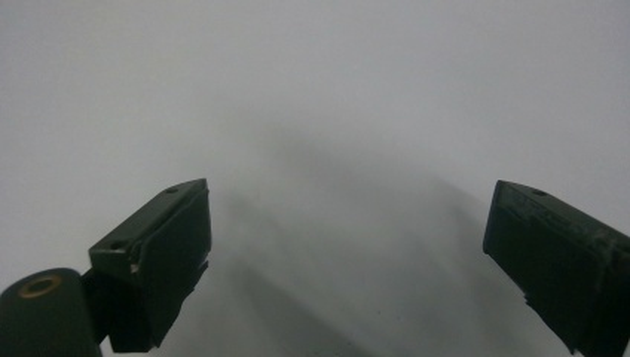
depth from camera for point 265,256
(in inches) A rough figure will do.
5 in
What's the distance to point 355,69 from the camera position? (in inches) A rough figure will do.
6 in
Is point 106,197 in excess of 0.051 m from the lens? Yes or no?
yes
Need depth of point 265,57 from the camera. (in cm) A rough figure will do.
16 cm
